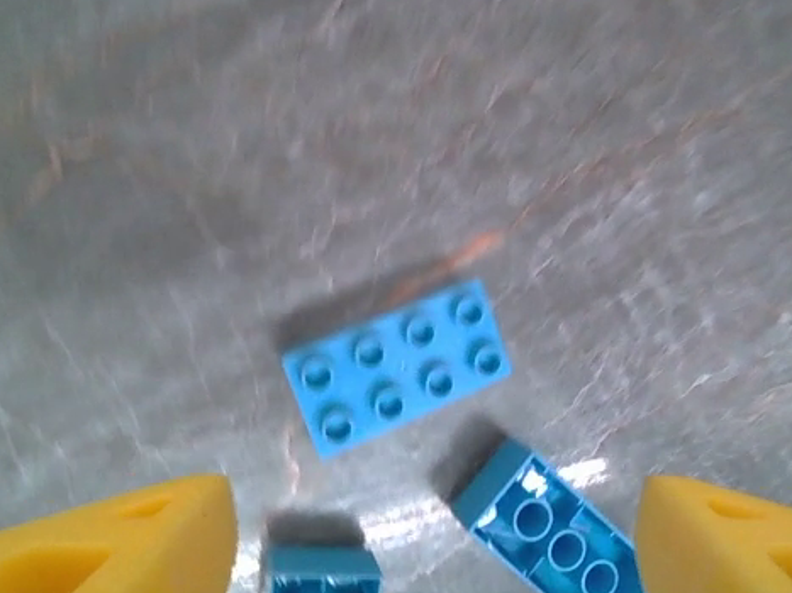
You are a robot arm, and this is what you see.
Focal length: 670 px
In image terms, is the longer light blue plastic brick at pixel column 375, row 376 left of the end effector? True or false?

true

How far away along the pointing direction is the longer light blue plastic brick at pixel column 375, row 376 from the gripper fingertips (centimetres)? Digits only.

9.0

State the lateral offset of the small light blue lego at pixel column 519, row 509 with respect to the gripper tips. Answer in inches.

right 1.0

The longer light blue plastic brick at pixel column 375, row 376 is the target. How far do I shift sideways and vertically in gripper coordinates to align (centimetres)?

left 1.7; down 4.3

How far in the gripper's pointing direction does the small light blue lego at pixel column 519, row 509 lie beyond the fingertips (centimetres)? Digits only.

8.1

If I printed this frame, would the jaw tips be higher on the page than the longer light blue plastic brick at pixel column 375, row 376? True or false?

false

